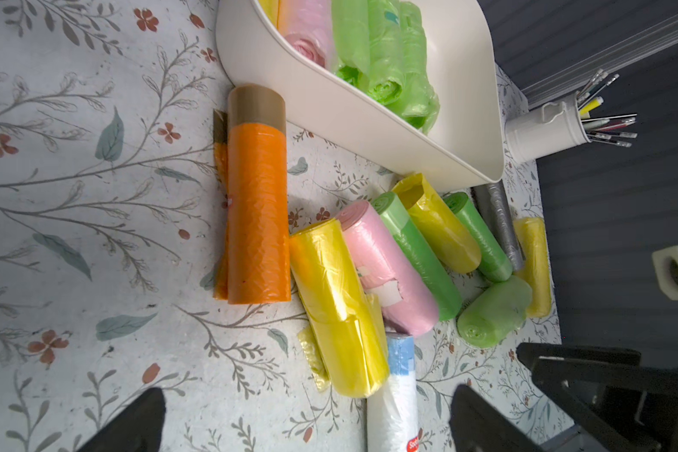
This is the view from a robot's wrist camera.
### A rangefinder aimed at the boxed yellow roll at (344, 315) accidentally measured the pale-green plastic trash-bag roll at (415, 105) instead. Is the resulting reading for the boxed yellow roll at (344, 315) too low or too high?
Too high

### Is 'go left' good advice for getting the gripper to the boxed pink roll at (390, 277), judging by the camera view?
No

